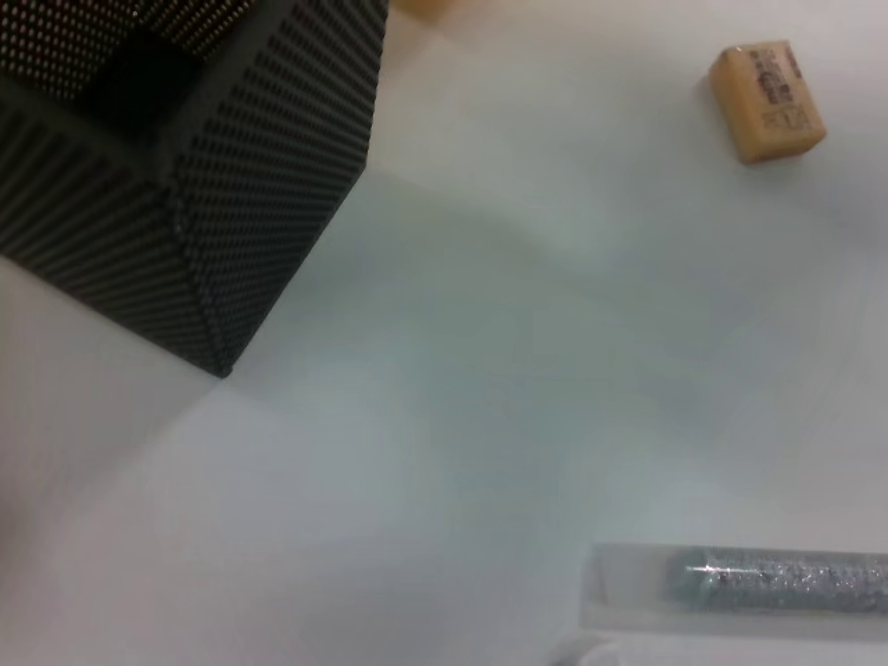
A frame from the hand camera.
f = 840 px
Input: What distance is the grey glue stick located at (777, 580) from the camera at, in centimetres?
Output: 20.2 centimetres.
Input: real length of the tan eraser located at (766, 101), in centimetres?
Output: close to 3.5 centimetres
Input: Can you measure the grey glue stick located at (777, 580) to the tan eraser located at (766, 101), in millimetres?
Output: 132 millimetres or so.
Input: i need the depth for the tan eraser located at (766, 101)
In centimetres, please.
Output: The camera is 24.3 centimetres from the tan eraser located at (766, 101).
